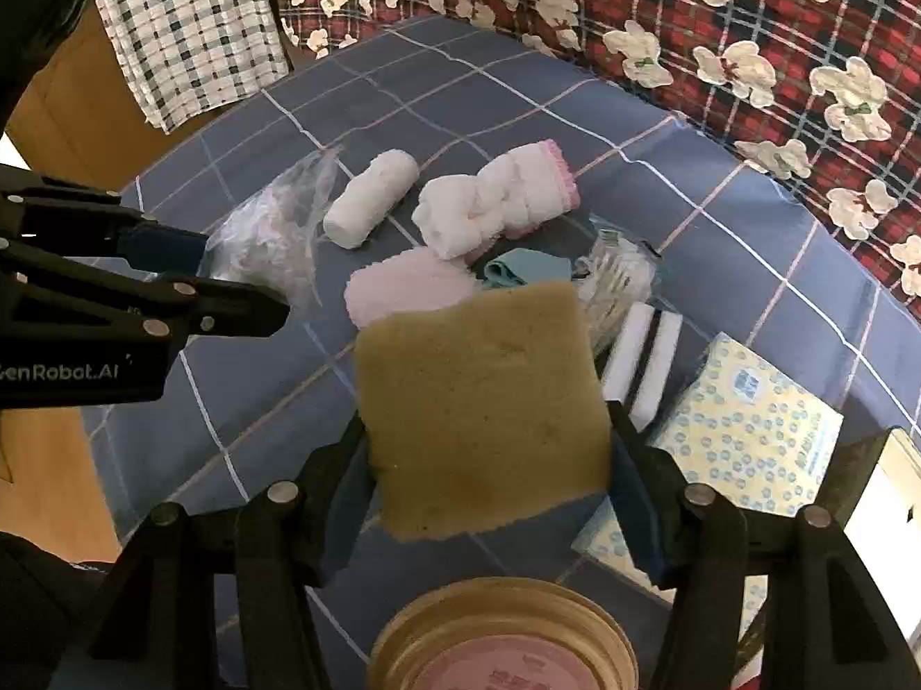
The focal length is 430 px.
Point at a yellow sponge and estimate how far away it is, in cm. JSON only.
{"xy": [481, 404], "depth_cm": 10.1}
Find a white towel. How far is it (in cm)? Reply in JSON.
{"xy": [385, 182], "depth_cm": 28.9}
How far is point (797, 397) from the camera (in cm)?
17.1
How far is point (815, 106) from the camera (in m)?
0.235
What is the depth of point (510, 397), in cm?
10.2
